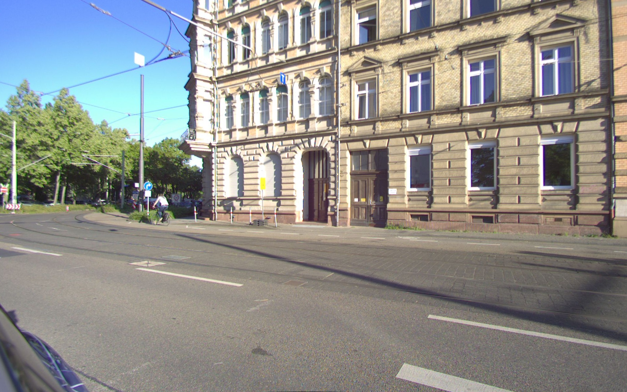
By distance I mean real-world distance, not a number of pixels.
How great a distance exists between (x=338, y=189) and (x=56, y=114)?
169ft

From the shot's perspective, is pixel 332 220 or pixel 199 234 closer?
pixel 199 234

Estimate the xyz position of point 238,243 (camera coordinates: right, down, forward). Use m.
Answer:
(-2.46, 1.66, 11.39)

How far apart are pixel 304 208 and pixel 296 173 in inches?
85.1

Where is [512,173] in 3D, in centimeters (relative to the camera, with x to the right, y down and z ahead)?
(840, -85, 1341)

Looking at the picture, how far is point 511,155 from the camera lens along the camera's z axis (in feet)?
44.2

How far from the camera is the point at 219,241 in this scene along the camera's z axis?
1220 centimetres

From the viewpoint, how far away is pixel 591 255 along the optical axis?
853 cm

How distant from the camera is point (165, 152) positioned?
62571 millimetres

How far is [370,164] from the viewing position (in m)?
16.7

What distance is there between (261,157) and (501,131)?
1256cm

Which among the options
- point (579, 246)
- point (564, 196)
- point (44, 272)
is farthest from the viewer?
point (564, 196)

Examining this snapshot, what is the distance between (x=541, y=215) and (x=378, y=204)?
6711 mm

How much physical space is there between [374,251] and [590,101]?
10.5 metres

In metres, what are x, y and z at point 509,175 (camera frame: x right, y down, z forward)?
(8.31, -0.80, 13.50)

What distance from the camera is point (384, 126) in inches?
634

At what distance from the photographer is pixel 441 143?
48.5 feet

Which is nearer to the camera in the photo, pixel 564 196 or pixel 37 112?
pixel 564 196

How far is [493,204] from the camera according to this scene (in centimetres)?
1388

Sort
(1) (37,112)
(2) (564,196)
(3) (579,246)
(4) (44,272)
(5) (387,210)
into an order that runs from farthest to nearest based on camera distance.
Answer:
(1) (37,112) > (5) (387,210) > (2) (564,196) > (3) (579,246) > (4) (44,272)

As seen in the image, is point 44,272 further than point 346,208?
No

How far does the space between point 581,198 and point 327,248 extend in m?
10.1

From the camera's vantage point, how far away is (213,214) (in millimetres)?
21391
